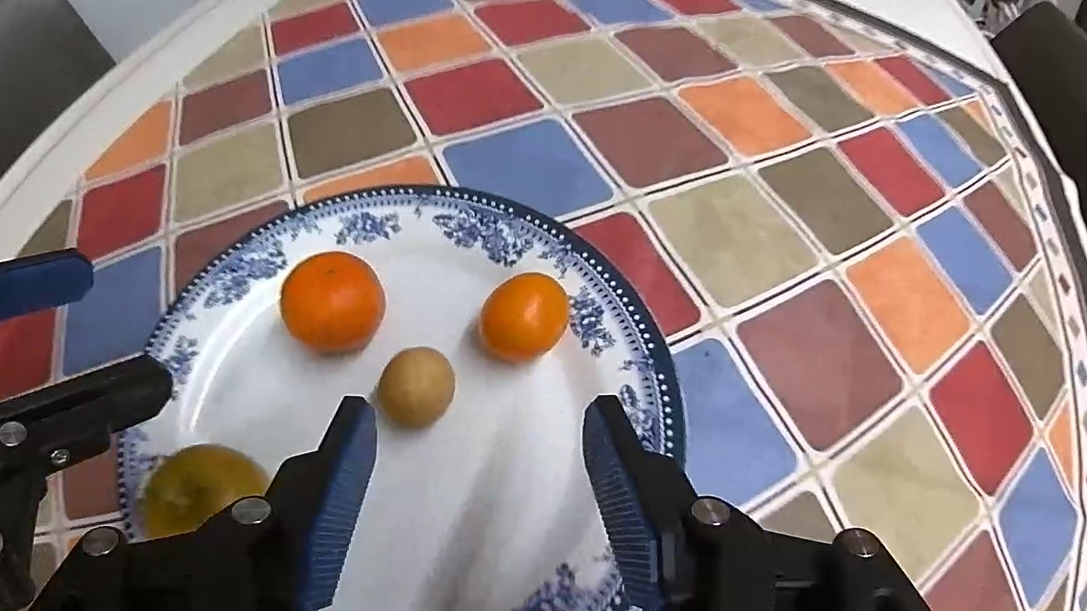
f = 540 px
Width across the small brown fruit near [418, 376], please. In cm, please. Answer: Probably around 2.6 cm.
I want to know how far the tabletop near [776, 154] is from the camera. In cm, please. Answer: Looks like 26.9 cm.
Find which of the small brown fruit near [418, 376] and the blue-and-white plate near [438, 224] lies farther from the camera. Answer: The more distant is the blue-and-white plate.
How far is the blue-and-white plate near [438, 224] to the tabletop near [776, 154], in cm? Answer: Looks like 19.7 cm.
